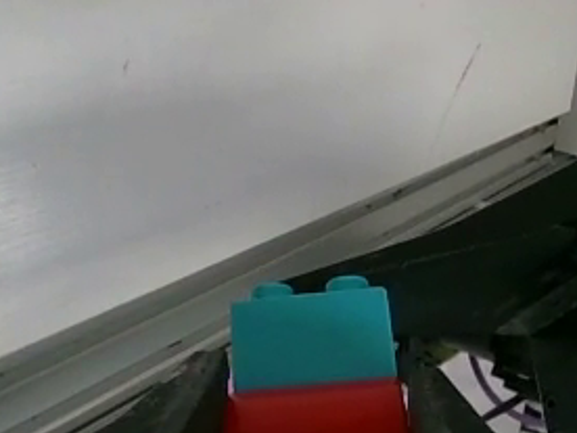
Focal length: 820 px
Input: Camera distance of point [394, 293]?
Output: 18.2 centimetres
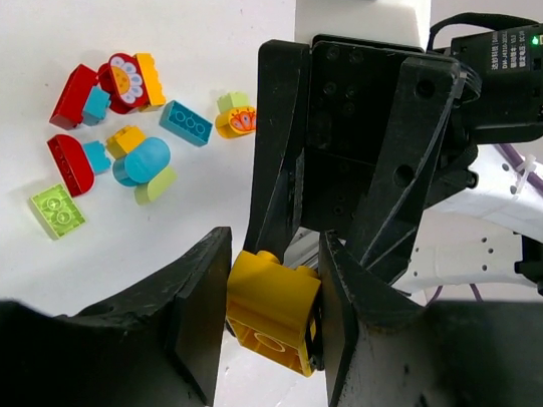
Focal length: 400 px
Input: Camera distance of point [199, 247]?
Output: 12.4 centimetres
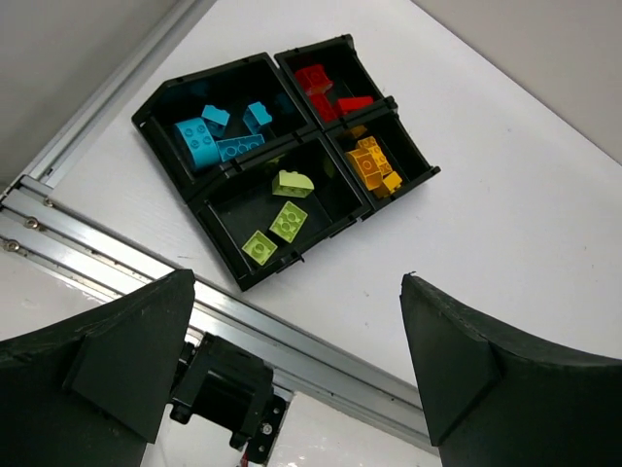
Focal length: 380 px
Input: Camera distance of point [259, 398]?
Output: 29.3 centimetres
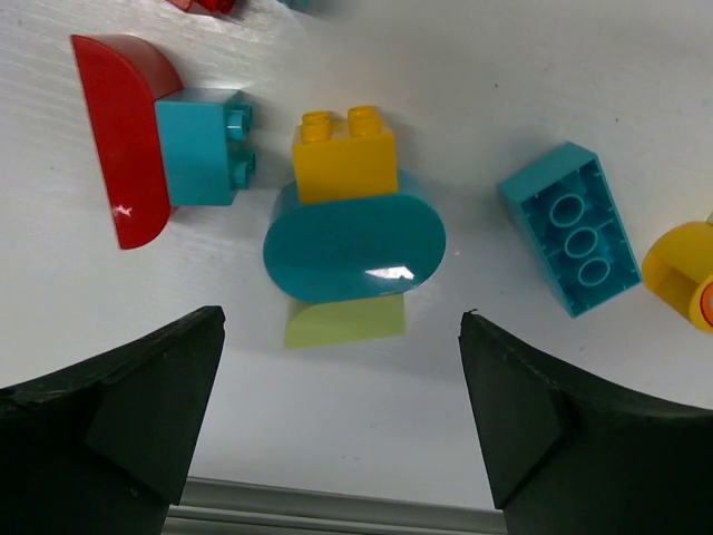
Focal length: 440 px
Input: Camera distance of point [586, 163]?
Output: 15.4 centimetres
